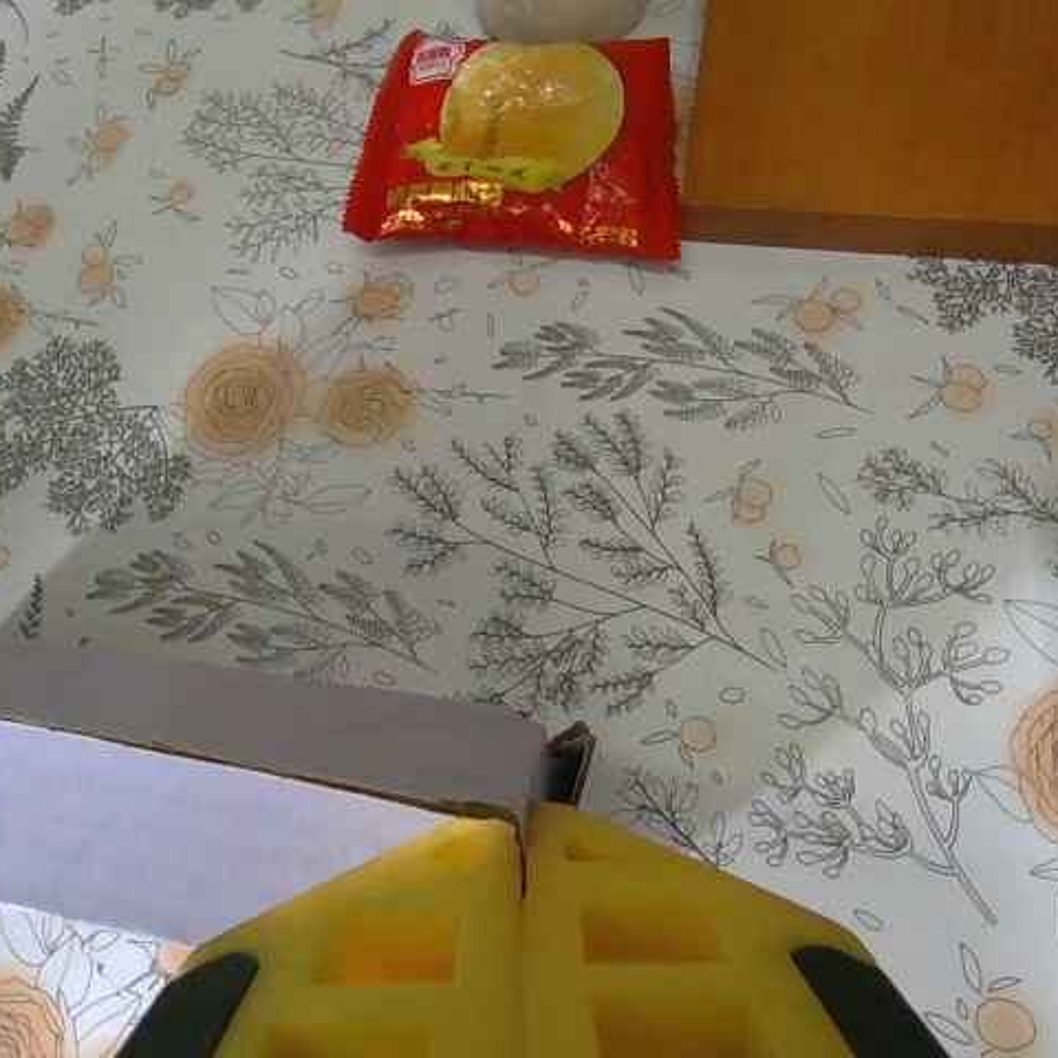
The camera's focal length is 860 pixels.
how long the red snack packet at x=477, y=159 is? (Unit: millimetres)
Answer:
About 101 millimetres
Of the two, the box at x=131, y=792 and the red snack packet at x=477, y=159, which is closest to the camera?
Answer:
The box
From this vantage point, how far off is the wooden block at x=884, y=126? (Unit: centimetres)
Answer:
About 25.7 centimetres
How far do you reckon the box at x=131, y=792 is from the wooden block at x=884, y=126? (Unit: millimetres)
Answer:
About 270 millimetres
